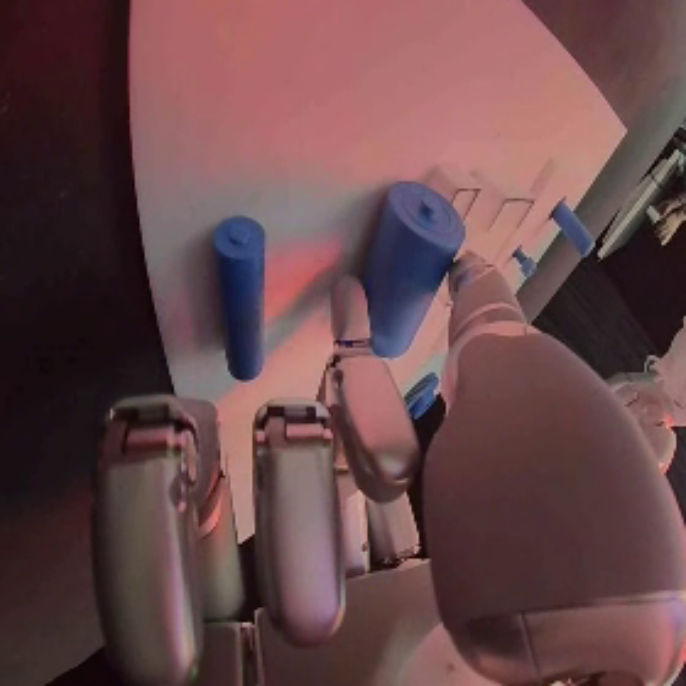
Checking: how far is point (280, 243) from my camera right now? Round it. I'd estimate 11 centimeters.
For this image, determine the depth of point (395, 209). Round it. It's roughly 11 centimeters from the lens.
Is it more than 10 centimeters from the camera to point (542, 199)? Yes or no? Yes.
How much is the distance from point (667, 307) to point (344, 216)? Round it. approx 295 centimeters
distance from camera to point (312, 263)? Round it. 13 centimeters.
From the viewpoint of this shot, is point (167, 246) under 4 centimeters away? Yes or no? No.
